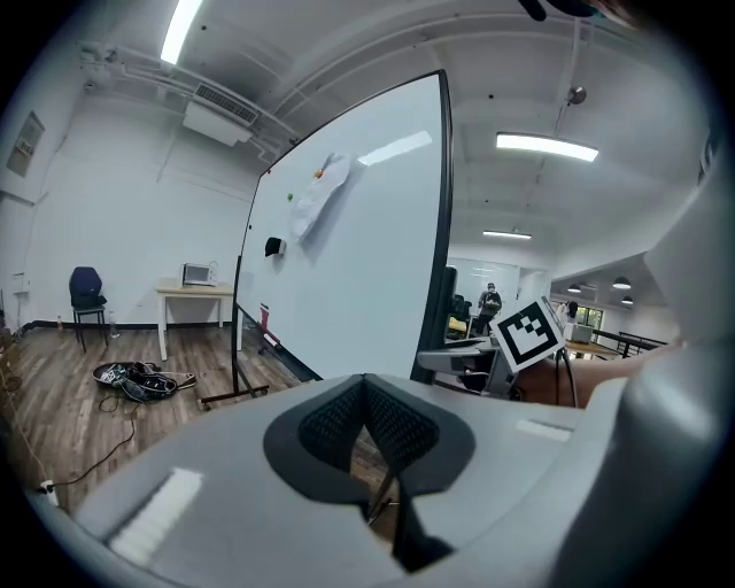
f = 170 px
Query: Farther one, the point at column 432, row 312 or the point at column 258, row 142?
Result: point at column 258, row 142
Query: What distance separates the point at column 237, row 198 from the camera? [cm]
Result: 213
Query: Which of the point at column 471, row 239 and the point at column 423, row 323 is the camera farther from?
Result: point at column 471, row 239
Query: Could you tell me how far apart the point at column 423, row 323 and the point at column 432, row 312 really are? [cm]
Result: 2
